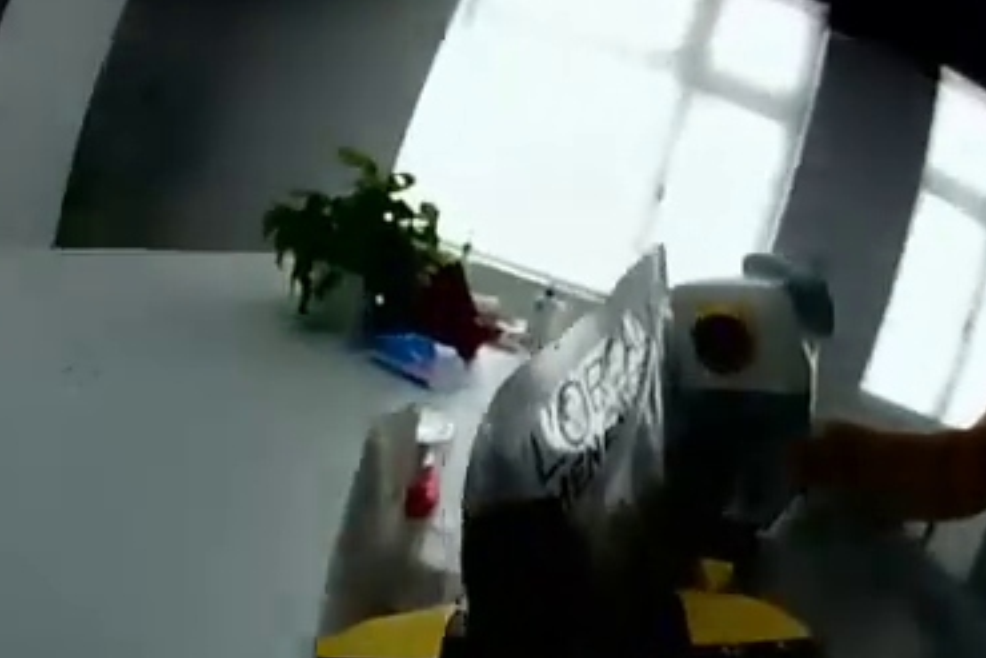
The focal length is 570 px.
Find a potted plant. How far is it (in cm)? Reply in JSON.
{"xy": [361, 246], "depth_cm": 101.3}
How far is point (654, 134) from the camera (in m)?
2.454
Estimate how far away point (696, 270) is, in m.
2.512
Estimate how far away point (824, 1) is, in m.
2.194
